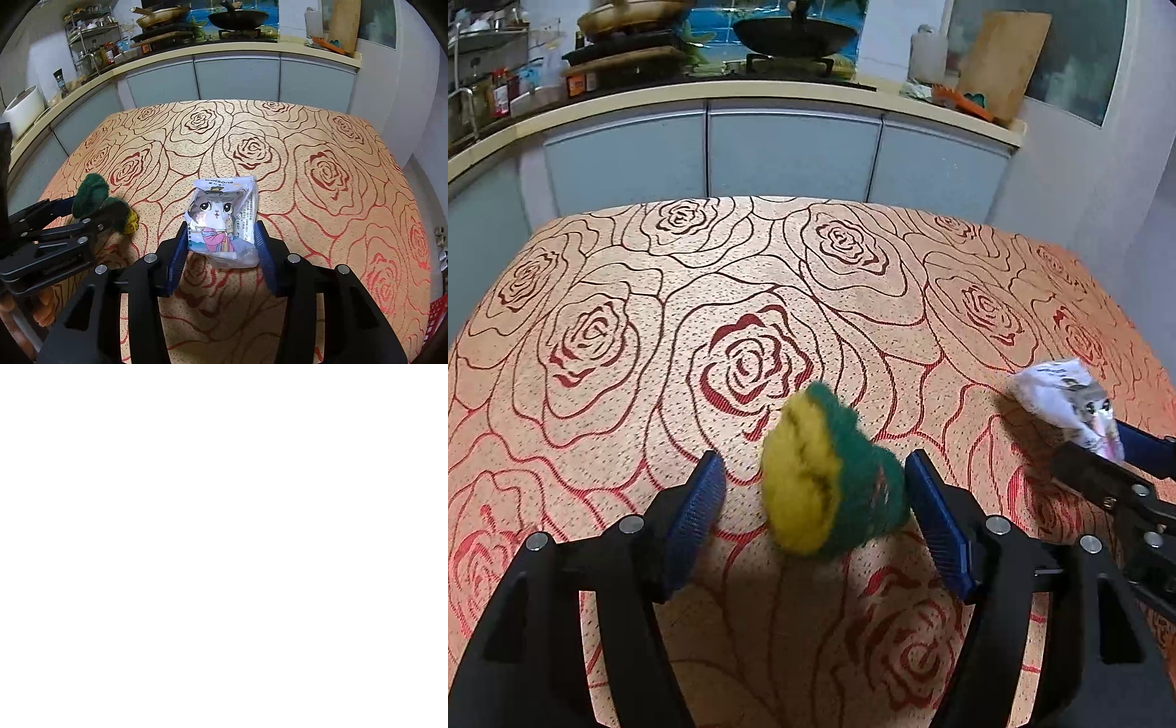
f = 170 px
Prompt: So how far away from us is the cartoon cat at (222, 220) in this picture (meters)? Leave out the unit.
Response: 0.106

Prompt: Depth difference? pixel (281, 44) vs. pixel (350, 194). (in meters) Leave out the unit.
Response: 0.340

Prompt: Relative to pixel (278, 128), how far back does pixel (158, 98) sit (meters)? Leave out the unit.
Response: 0.497

